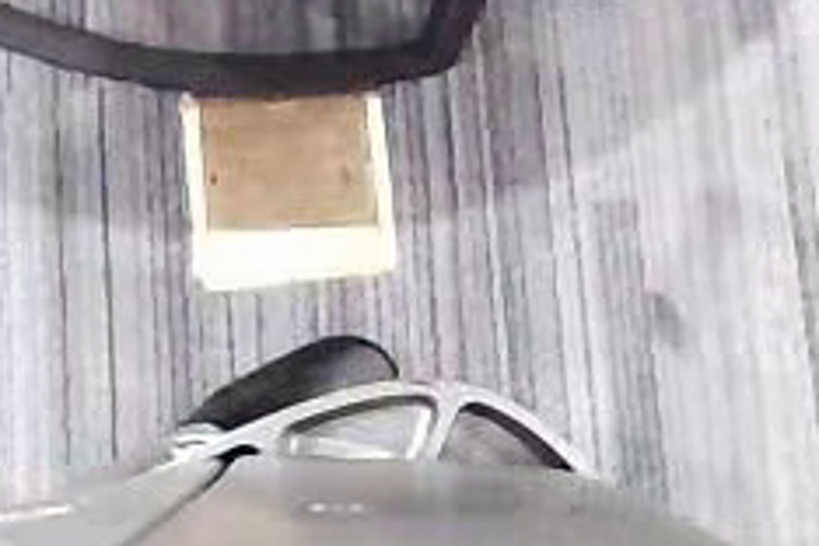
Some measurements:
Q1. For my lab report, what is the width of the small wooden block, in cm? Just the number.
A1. 10.1

